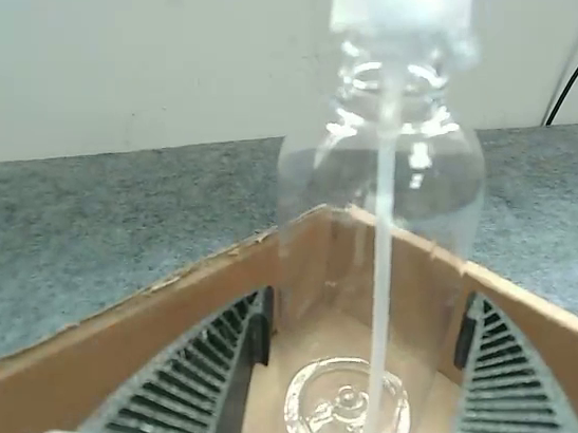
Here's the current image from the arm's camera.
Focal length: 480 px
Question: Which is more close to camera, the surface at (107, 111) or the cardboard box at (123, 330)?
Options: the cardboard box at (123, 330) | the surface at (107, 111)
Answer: the cardboard box at (123, 330)

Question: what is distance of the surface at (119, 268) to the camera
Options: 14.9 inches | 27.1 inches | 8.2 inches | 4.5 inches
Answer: 8.2 inches

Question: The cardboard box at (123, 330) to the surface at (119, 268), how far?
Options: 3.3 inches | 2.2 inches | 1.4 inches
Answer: 3.3 inches

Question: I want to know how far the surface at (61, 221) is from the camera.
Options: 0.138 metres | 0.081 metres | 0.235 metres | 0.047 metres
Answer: 0.235 metres

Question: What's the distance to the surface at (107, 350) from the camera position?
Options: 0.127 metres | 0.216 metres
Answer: 0.127 metres

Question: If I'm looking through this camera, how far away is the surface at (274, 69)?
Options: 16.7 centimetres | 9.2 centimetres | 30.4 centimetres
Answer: 30.4 centimetres

